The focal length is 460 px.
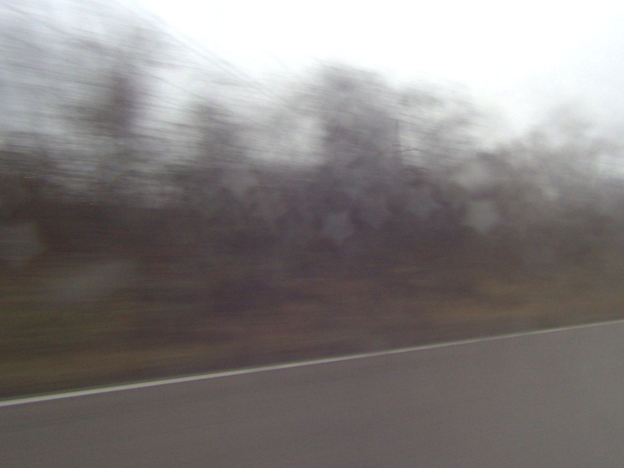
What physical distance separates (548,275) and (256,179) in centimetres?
901

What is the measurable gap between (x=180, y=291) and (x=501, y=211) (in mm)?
10643

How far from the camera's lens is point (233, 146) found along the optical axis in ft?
39.5

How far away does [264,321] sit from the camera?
28.0 ft

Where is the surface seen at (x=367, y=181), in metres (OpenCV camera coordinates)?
(1.45, -1.31, 12.06)

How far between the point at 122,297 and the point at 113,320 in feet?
1.64

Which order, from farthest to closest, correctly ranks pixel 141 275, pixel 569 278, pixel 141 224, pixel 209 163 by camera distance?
pixel 569 278, pixel 209 163, pixel 141 224, pixel 141 275

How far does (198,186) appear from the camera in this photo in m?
10.4

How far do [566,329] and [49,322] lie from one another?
8490 millimetres

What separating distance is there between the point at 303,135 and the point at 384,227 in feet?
10.5

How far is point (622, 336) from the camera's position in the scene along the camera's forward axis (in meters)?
7.09

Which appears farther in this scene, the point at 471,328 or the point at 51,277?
the point at 51,277

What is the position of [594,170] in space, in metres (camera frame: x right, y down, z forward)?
(10.77, -2.35, 17.02)

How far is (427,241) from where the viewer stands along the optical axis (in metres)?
12.5

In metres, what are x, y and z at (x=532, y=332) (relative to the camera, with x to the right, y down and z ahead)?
(3.76, 1.62, 7.66)

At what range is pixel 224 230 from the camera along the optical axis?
994 cm

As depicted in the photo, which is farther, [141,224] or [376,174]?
[376,174]

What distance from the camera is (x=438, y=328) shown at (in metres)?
7.49

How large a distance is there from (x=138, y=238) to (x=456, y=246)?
28.0 ft

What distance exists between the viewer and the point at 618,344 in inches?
262

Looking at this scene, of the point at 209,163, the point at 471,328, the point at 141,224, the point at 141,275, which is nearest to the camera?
the point at 471,328

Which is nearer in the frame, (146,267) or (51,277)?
(51,277)

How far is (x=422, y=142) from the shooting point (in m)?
13.3
